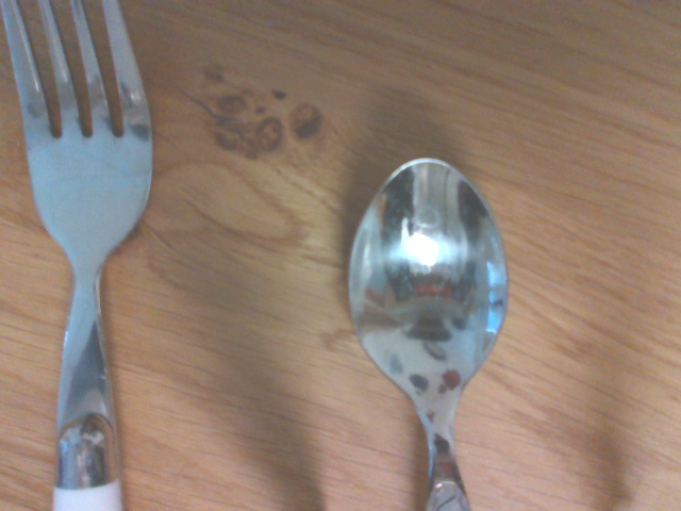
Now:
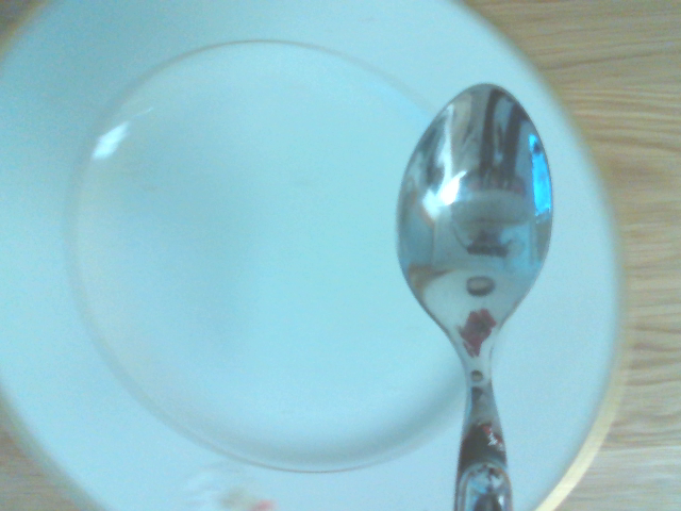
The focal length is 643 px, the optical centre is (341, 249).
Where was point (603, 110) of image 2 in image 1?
out of view
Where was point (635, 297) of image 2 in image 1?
out of view
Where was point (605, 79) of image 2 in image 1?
out of view
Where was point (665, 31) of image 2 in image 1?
out of view
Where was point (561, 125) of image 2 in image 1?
out of view
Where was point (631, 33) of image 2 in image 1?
out of view
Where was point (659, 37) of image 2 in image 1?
out of view
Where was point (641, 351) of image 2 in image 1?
out of view
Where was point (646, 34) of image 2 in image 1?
out of view
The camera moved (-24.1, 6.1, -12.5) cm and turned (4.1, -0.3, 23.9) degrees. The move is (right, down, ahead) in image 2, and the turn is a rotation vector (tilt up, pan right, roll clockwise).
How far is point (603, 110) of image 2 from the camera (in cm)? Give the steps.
In image 1: out of view, so can't triangulate
Estimated depth: about 24.2 cm
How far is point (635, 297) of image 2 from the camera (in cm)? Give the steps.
In image 1: out of view, so can't triangulate
Estimated depth: about 24.0 cm
